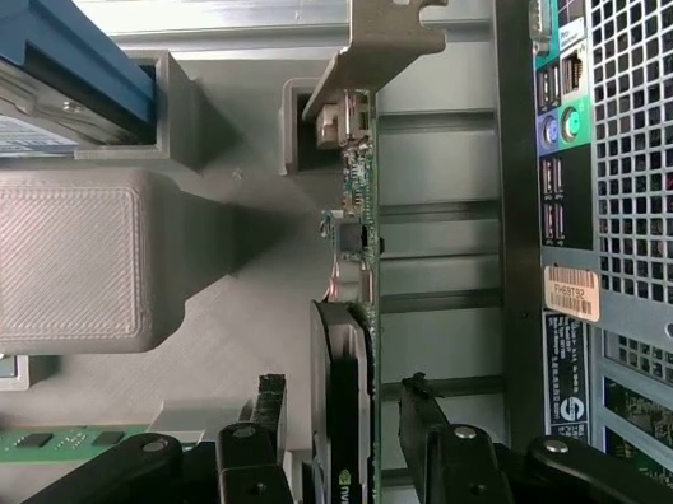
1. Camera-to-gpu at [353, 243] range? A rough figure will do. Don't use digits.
fifteen centimetres
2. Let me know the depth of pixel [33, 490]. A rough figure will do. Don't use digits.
twenty-one centimetres
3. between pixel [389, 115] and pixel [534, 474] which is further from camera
pixel [389, 115]
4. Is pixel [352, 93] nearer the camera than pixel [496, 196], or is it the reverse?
pixel [352, 93]
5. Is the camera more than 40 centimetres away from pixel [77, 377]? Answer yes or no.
no
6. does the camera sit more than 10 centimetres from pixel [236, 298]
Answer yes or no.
yes
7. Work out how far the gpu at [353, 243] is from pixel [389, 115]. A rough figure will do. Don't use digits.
ten centimetres
